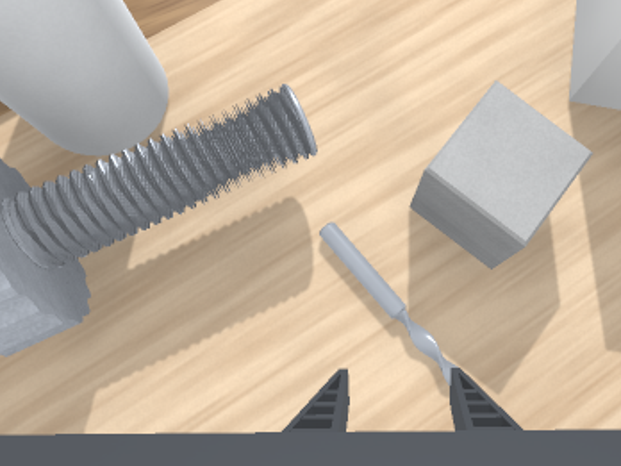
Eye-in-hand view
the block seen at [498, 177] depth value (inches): 5
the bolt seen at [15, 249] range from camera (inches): 5
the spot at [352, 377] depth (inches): 6
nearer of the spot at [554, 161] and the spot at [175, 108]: spot at [554, 161]
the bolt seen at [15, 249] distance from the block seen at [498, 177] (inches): 4
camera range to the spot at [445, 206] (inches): 5
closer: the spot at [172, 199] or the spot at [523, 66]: spot at [172, 199]
